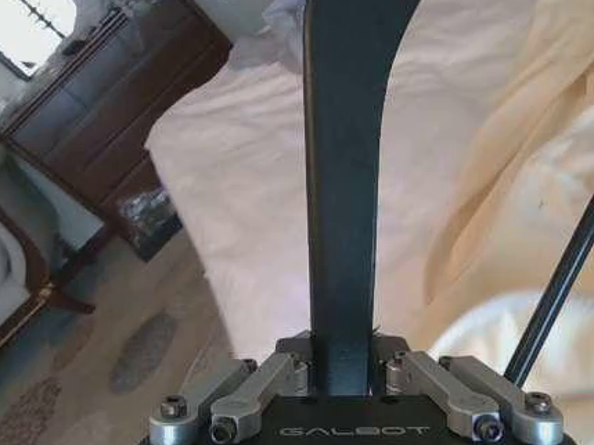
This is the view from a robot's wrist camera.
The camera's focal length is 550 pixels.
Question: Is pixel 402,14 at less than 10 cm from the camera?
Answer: No

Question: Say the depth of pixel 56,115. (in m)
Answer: 2.597 m

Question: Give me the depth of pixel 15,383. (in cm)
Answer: 269.1 cm

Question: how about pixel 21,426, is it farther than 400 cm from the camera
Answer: No

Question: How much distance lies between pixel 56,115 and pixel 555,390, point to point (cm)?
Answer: 270.4 cm

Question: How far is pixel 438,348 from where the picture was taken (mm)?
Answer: 352 mm

